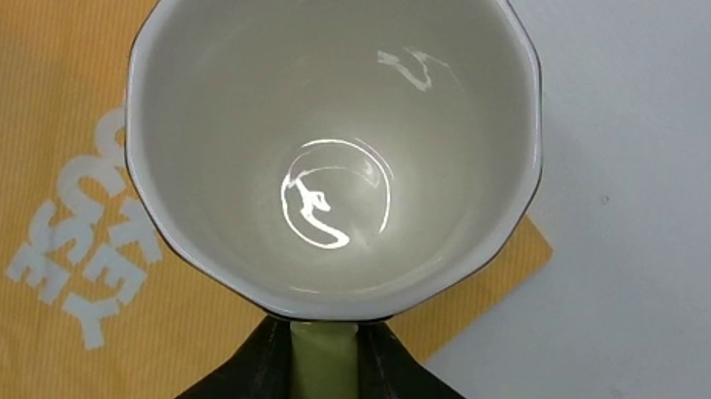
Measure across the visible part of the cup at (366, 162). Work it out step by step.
Real span ≈ 7.9 cm
Endpoints: (193, 263), (538, 63)
Apparent span = √((538 - 193)² + (263 - 63)²) = 399 px
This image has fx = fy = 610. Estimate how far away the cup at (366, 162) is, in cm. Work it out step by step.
Depth = focal length × real span / apparent span = 610 × 7.9 / 399 = 12.1 cm
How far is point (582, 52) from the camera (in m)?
0.267
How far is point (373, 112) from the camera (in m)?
0.131
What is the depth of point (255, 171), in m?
0.128
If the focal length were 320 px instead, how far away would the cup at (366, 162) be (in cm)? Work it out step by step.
Depth = focal length × real span / apparent span = 320 × 7.9 / 399 = 6.3 cm
